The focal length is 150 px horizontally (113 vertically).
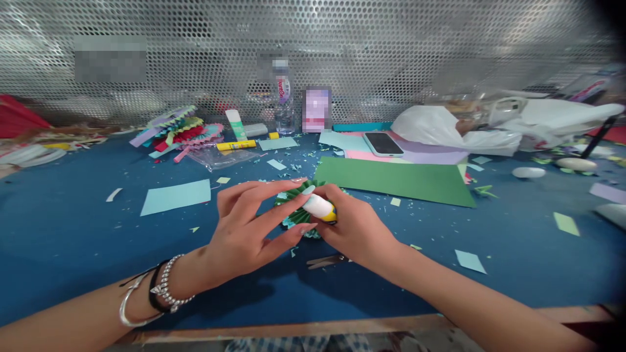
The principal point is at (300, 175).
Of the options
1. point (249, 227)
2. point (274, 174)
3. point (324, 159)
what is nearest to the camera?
point (249, 227)

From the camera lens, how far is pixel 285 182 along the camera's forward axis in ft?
0.44

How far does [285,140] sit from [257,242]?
415 mm

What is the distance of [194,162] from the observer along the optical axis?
38.0cm

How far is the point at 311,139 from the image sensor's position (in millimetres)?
481

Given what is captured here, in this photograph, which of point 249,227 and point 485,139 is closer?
point 249,227

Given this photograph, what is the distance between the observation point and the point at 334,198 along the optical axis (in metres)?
0.16

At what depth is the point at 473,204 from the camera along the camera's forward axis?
284 mm

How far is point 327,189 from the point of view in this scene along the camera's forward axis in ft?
0.56

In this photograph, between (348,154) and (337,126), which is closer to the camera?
(348,154)

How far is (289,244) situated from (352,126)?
55.1 centimetres

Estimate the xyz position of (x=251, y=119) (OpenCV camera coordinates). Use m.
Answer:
(-0.177, -0.269, 0.555)

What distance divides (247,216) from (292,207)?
3.9cm

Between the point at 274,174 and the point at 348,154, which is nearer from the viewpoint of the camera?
the point at 274,174

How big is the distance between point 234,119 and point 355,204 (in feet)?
1.33

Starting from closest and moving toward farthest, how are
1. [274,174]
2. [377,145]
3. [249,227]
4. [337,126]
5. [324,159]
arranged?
[249,227] < [274,174] < [324,159] < [377,145] < [337,126]

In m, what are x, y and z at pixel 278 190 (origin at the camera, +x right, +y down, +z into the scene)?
(-0.018, 0.016, 0.129)

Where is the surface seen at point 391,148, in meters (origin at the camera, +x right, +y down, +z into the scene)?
(0.253, -0.101, 0.422)

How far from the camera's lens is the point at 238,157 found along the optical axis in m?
0.39

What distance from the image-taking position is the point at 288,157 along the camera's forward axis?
0.40 metres

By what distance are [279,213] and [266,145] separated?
1.185 feet

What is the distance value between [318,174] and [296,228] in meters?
0.23

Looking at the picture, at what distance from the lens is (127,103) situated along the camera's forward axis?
626 mm
